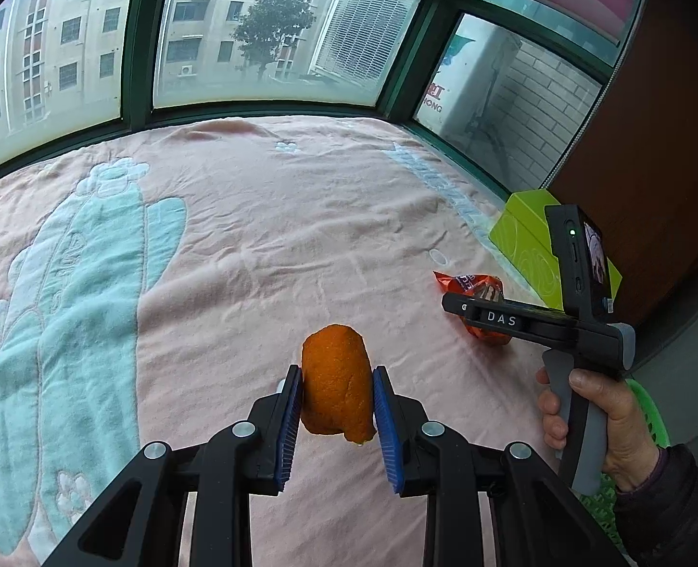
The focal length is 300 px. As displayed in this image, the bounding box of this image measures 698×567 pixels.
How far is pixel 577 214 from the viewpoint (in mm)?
155

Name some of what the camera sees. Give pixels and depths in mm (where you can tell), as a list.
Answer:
- pink blanket [239, 243]: 252 mm
- green mesh basket [656, 423]
- wrapper [477, 288]: 276 mm

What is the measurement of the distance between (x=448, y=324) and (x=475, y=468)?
0.700 ft

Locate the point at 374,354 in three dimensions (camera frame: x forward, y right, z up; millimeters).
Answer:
(221, 20, -54)

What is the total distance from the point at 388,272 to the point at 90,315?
267 mm

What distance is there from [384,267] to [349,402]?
199 millimetres

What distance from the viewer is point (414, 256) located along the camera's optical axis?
31.9 cm

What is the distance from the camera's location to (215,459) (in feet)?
0.191

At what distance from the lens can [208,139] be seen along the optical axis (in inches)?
14.39

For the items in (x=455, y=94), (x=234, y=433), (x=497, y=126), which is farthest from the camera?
(x=497, y=126)

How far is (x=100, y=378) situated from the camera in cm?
13.5

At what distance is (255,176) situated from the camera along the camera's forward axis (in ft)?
1.083

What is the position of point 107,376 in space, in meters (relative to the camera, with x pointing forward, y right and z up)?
(0.138, -0.158, -0.059)

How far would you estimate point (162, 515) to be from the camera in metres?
0.041

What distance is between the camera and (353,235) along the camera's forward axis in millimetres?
308

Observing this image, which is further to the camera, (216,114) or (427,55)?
(427,55)

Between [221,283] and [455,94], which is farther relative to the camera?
[455,94]

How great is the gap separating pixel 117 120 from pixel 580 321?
2.080 feet
